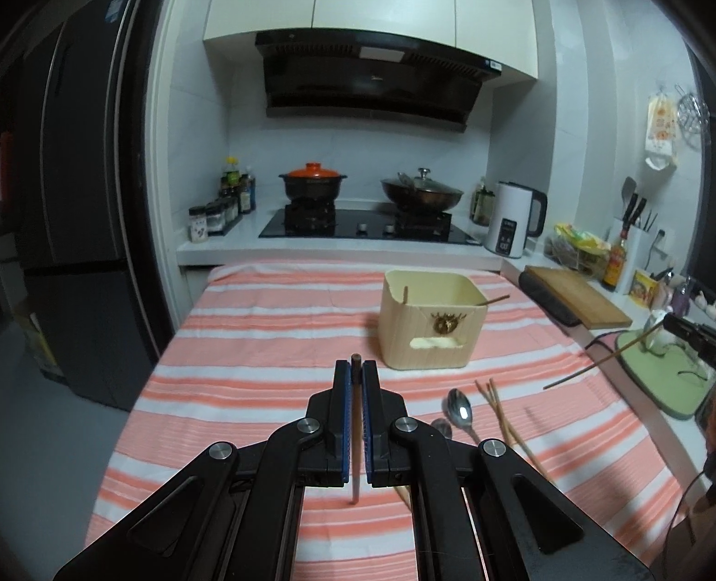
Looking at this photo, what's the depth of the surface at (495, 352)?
Approx. 19.8 inches.

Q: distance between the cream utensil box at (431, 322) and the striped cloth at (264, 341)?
Approx. 11.5 inches.

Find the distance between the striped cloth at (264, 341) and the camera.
Approx. 19.3 inches.

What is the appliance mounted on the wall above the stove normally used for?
It is a range hood, used to draw away smoke and steam while cooking.

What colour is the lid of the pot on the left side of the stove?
Orange-red

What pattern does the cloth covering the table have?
It has stripes in pink, orange-red and white.

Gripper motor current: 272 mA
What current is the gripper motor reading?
272 mA

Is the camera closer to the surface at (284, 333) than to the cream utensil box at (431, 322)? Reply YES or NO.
NO.

